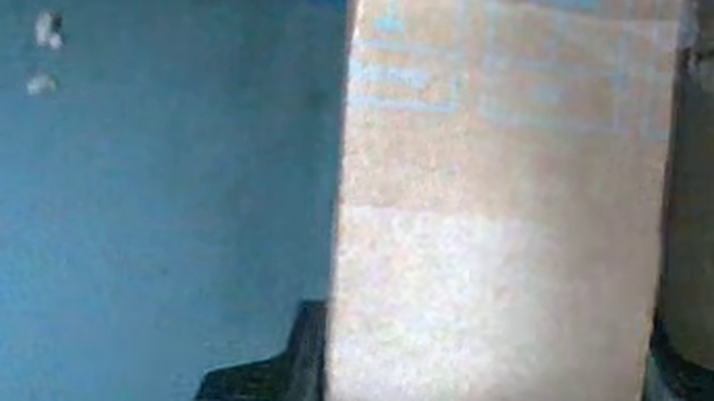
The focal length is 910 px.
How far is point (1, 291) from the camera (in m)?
0.276
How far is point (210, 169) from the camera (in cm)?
27.9
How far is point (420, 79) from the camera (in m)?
0.137
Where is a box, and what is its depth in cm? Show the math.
Position in the image: (499, 331)
Endpoints: (334, 260), (657, 285)
Apparent span = sqrt((657 - 334)^2 + (285 - 260)^2) = 324 px
Real span ≈ 5.0 cm
Distance from the camera = focal length * real span / apparent span = 910 * 5.0 / 324 = 14.0 cm
